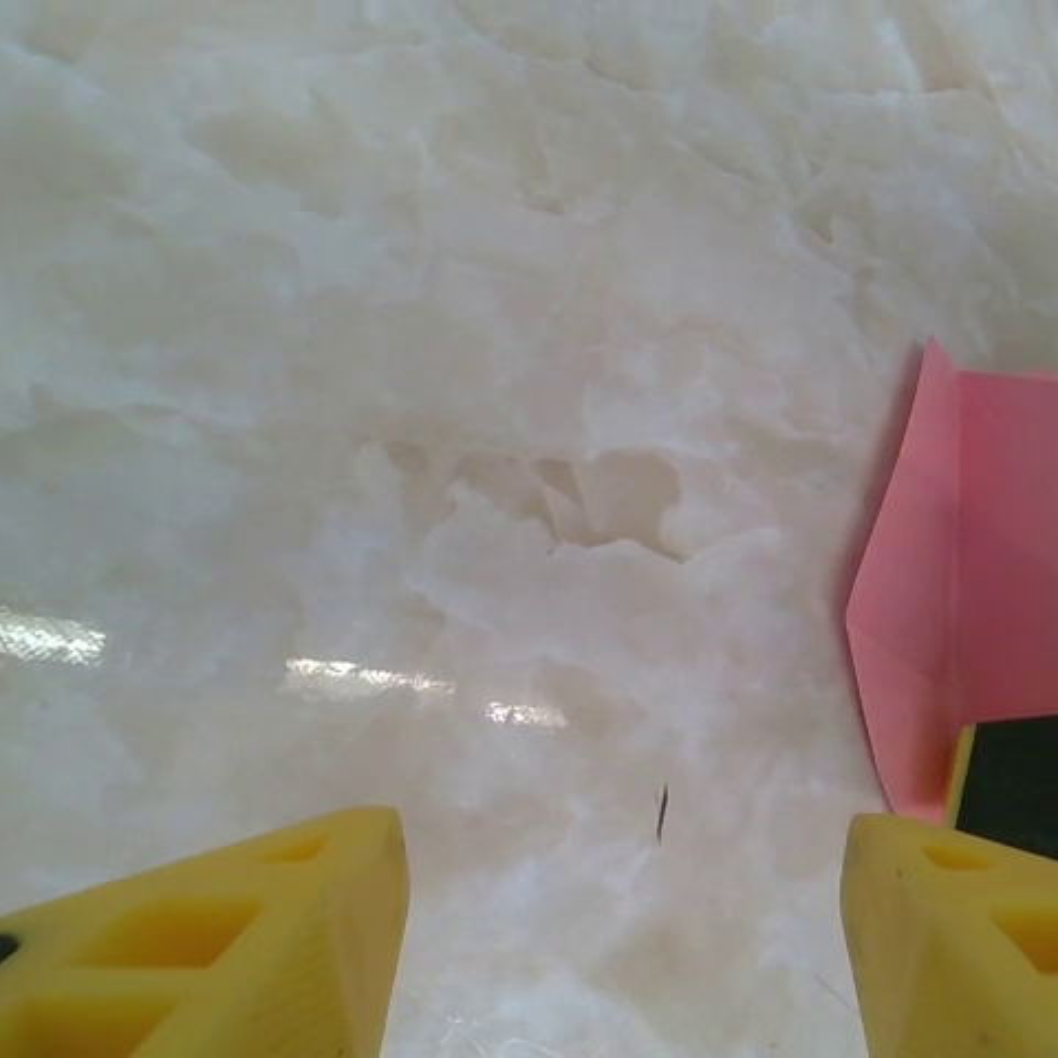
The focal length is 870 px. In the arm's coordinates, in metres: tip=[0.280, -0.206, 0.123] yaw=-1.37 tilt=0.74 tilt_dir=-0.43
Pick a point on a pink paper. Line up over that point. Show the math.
Pink paper: at (975, 616)
Spot straight below the gripper: (386, 742)
Offset right in the picture ≈ 0.174 m
Offset up in the picture ≈ 0.031 m
Picture right, in the arm's axes = (cos(yaw), sin(yaw)) = (cos(-1.37), sin(-1.37)) = (0.199, -0.980)
Picture up, in the arm's axes = (-sin(yaw), cos(yaw)) = (0.980, 0.199)
Move = offset right · picture right + offset up · picture up = 0.174 · (0.199, -0.980) + 0.031 · (0.980, 0.199) = (0.065, -0.164) m
New position = tip + move = (0.280, -0.206) + (0.065, -0.164) = (0.345, -0.370) m
Distance to move = √(0.065² + (-0.164)²) = 0.176 m
Lined up before moving (within 0.02 m)? 0.176 ≥ 0.02, so no
